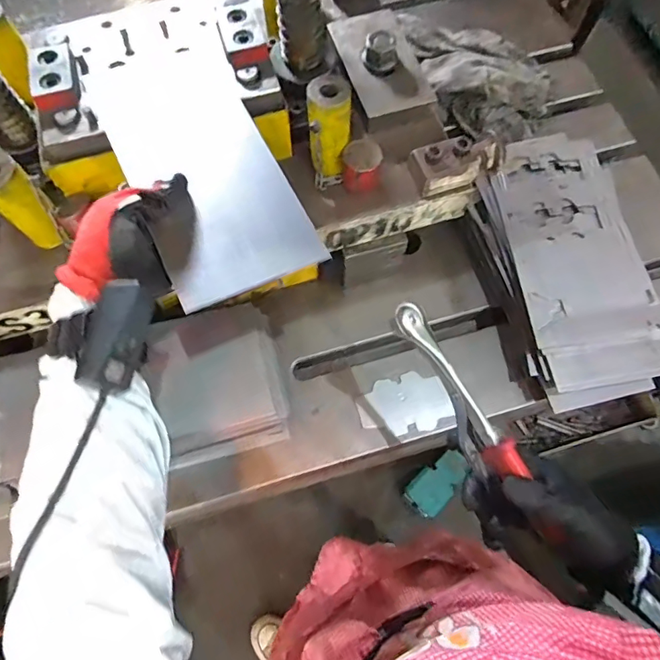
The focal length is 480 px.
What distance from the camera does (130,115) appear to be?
0.427 m

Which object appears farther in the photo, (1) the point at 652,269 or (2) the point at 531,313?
(1) the point at 652,269

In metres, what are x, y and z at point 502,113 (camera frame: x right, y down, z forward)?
(0.244, -0.307, 0.679)

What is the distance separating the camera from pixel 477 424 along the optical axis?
1.206 ft

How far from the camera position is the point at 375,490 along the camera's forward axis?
1.370 metres

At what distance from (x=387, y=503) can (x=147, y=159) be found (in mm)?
1186

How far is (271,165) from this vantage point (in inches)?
16.01

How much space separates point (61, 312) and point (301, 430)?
0.972 ft

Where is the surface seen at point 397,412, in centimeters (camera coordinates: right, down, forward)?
(7.8, 9.6, 55.7)

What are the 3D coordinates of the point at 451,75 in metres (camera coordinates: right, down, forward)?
(0.176, -0.368, 0.694)

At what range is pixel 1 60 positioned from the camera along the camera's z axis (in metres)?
0.492

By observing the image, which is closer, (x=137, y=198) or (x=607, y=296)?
(x=137, y=198)

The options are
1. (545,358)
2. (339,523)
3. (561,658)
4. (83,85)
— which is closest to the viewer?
(561,658)

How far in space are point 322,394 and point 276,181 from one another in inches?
10.24

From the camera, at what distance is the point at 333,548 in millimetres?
791

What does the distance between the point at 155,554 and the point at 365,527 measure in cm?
115.7

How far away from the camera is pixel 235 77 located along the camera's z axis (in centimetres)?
45.1

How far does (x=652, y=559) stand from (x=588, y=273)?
12.03 inches

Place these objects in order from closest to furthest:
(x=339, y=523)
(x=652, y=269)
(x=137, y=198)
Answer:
(x=137, y=198), (x=652, y=269), (x=339, y=523)

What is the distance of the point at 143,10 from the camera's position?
49.3 centimetres

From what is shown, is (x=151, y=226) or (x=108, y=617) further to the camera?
(x=151, y=226)

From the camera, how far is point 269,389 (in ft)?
1.594

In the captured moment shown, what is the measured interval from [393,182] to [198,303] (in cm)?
27.1
